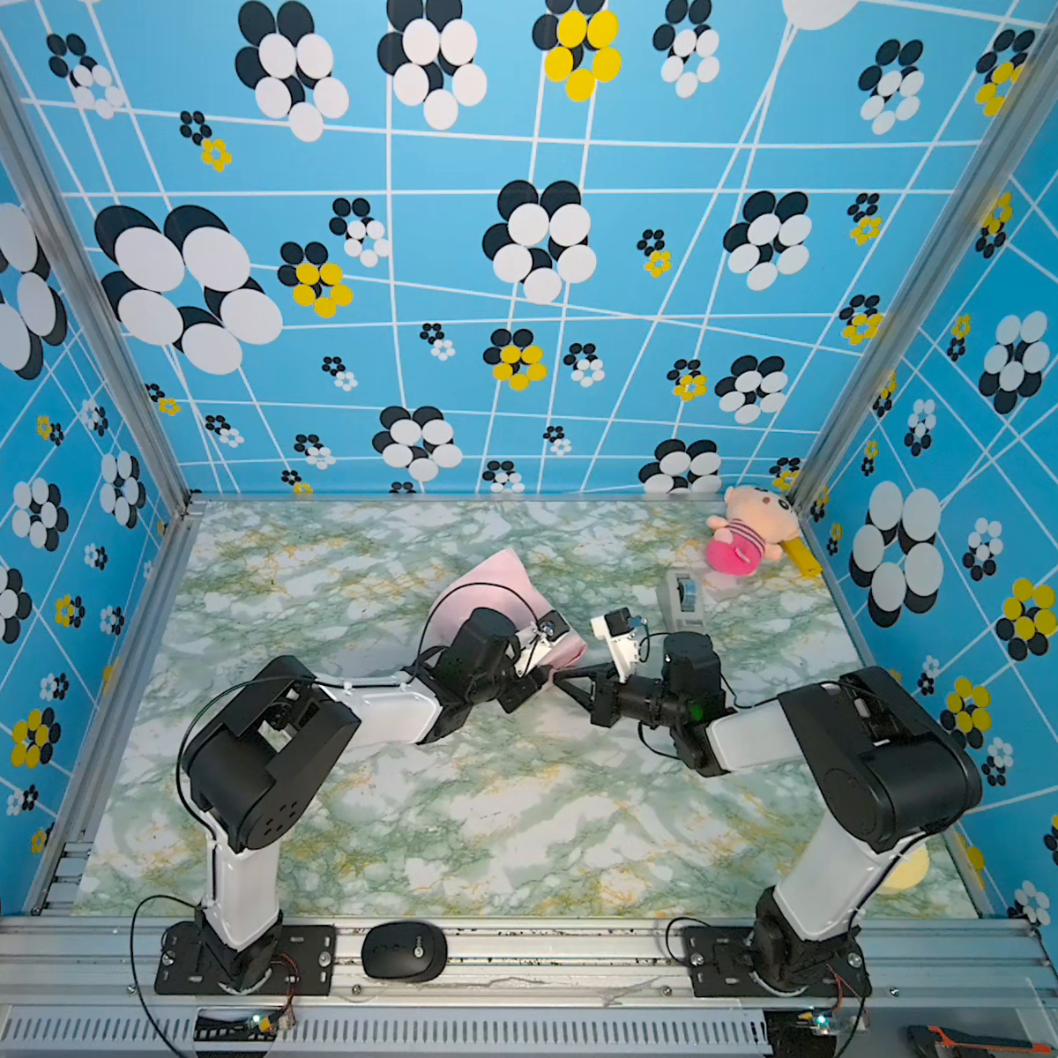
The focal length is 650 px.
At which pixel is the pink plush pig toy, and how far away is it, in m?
(756, 525), 1.099 m
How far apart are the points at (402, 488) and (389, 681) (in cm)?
66.2
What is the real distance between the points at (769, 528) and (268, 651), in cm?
85.2
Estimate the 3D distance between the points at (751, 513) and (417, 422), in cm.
60.0
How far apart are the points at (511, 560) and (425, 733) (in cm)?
37.0
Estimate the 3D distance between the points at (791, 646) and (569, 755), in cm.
41.0
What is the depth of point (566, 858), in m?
0.828
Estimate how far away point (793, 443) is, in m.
1.175
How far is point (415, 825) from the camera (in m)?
0.855
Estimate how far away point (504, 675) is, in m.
0.817
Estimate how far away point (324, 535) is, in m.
1.178
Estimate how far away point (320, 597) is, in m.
1.092
